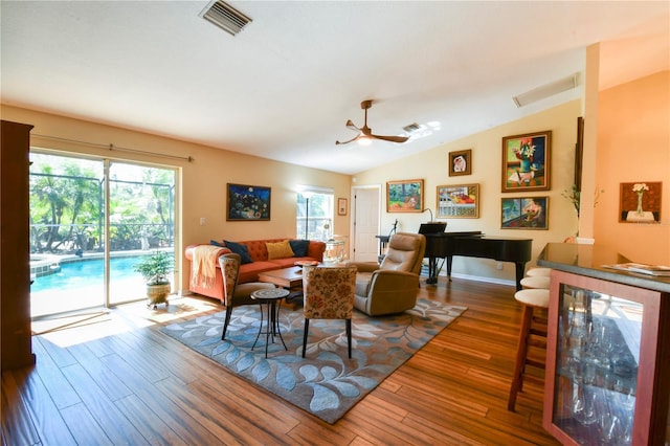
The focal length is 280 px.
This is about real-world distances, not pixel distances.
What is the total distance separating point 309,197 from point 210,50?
4.48 meters

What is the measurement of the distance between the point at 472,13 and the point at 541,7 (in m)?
0.62

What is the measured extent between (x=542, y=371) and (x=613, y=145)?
164 inches

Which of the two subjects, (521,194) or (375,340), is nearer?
(375,340)

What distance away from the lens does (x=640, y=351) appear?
114 centimetres

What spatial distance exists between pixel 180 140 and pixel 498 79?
4.73 metres

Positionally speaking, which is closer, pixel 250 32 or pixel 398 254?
pixel 250 32

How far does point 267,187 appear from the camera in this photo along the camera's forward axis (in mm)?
5789

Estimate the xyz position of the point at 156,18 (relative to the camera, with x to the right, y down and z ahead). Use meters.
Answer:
(-1.33, -1.53, 2.06)

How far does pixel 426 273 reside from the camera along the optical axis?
627cm

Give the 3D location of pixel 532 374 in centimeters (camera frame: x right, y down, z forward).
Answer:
(171, 131, 239)

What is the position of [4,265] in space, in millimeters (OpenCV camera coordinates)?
(-2692, 346, 2252)

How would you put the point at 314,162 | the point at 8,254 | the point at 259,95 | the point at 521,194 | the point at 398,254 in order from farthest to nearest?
the point at 314,162 → the point at 521,194 → the point at 398,254 → the point at 259,95 → the point at 8,254

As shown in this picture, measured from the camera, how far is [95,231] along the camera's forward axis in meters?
3.74

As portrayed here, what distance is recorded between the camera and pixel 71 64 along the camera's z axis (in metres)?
2.45

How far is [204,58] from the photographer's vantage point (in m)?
2.55

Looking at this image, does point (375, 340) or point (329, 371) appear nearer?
point (329, 371)

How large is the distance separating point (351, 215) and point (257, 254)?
3.49 meters

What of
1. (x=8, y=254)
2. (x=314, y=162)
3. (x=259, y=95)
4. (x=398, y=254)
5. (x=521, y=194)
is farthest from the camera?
(x=314, y=162)

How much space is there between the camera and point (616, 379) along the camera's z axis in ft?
4.29

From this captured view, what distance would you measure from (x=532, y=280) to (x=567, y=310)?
2.93 feet

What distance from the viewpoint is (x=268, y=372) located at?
2297 mm

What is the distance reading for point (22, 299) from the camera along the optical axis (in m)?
2.34
